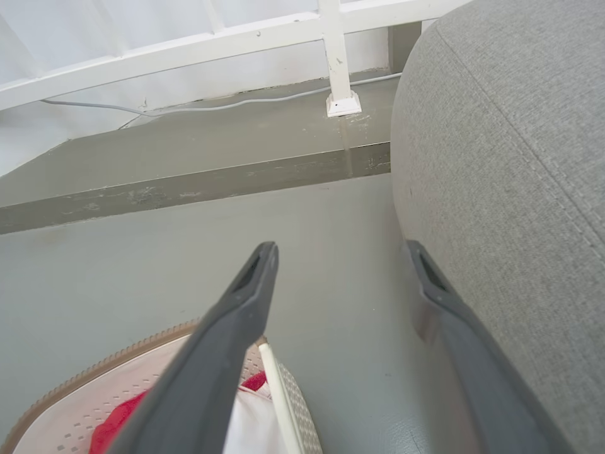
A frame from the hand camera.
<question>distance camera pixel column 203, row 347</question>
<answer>~7.1 centimetres.</answer>
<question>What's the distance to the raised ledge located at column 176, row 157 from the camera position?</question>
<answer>~67.0 centimetres.</answer>
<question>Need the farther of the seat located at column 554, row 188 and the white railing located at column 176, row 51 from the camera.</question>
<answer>The white railing.</answer>
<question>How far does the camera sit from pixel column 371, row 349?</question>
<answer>~39.3 centimetres.</answer>
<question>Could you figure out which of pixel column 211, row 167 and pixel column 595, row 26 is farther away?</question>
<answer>Pixel column 211, row 167.</answer>
